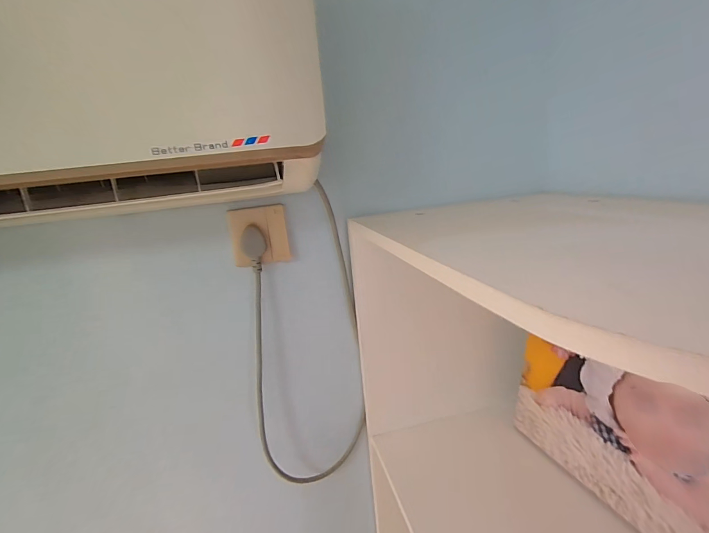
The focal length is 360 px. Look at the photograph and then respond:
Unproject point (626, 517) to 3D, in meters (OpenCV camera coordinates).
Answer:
(0.338, 0.313, 0.484)

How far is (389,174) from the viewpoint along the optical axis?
67.2cm

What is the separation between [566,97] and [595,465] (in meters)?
0.544

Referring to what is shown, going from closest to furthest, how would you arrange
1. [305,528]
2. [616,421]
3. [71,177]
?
[71,177] → [616,421] → [305,528]

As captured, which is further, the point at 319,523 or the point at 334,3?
the point at 319,523

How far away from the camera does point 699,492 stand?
1.362 feet

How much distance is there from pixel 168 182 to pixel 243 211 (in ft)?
0.378

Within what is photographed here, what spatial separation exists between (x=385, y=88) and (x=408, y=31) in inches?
3.80

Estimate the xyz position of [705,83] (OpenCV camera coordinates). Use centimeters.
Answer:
(44.4, -23.4, 48.1)

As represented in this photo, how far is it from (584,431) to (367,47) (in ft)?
2.243

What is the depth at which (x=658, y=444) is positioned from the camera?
45.1 cm

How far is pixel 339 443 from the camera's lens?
0.726 metres

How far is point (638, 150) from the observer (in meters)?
0.550

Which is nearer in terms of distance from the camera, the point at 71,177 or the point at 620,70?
the point at 71,177

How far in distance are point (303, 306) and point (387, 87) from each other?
1.363 feet

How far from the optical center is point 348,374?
0.732 meters

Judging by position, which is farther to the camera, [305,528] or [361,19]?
[305,528]

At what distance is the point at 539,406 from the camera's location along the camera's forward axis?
605 millimetres

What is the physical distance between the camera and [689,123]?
19.73 inches

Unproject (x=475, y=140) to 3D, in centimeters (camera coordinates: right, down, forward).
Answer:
(21.6, -22.8, 66.1)

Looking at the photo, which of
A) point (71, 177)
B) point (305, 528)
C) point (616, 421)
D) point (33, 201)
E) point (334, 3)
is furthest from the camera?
point (305, 528)

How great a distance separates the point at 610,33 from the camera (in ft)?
1.750

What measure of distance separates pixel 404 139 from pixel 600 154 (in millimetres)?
308
